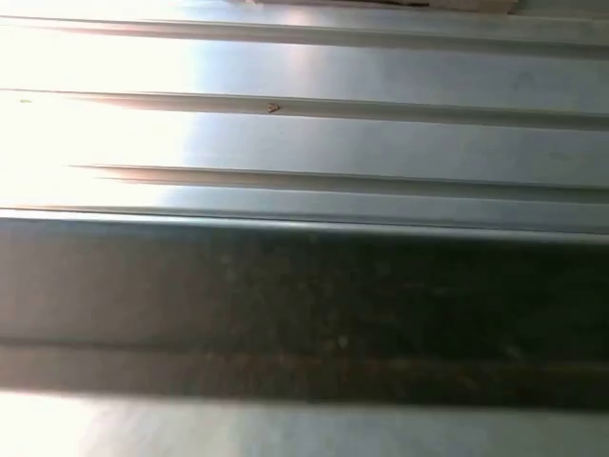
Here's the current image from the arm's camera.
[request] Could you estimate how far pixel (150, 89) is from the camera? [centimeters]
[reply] 20.4 centimeters
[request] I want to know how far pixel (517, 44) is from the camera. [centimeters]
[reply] 20.3 centimeters
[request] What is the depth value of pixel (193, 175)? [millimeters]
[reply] 206 millimeters
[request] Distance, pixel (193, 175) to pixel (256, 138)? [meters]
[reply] 0.040 meters
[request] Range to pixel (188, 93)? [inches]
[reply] 8.0 inches
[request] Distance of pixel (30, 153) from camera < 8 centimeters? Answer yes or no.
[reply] no
